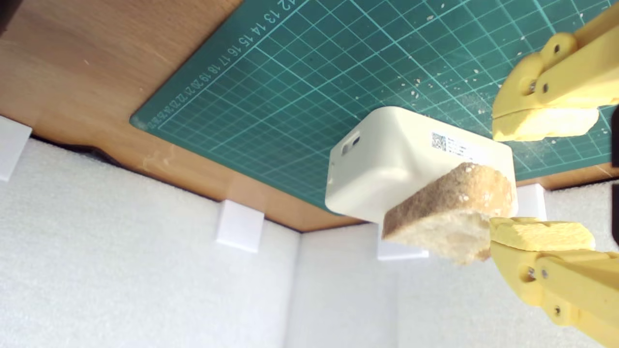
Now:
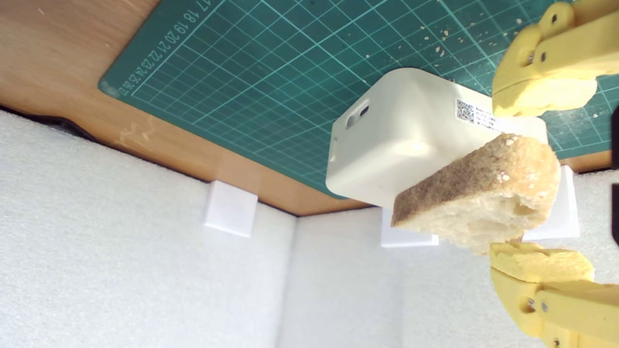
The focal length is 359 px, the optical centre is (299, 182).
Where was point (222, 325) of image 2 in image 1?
[233, 334]
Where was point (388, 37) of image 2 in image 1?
[372, 84]
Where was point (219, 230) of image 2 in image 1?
[229, 246]
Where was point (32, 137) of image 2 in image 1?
[65, 164]
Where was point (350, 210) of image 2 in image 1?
[349, 226]
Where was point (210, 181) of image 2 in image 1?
[220, 201]
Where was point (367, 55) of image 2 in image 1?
[357, 97]
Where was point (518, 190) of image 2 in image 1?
[476, 208]
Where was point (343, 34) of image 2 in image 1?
[336, 82]
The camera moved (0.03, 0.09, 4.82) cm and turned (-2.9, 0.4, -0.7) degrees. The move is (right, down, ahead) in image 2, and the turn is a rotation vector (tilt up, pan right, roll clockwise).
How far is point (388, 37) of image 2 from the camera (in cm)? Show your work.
Same point in image 1: (372, 84)
Lens distortion: small
Corrected for the turn = (372, 84) rotated by (2.9, -0.4, 0.7) degrees = (372, 65)
Disparity in y = 65 - 37 = 28 px
Pixels from centre = 65 - 182 = -117 px
Depth = (focal length * move down - pixels from centre * move ahead) / disparity = (359 * 0.09 - (-117) * 4.82) / 28 = (32.31 - (-563.94)) / 28 = 596.25 / 28 = 21.3 cm
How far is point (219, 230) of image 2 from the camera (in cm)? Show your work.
Same point in image 1: (229, 246)
Lens distortion: small
Corrected for the turn = (229, 246) rotated by (2.9, -0.4, 0.7) degrees = (226, 227)
Disparity in x = 226 - 219 = 7 px, too small to triangulate
Depth by eye ~ 49.5 cm
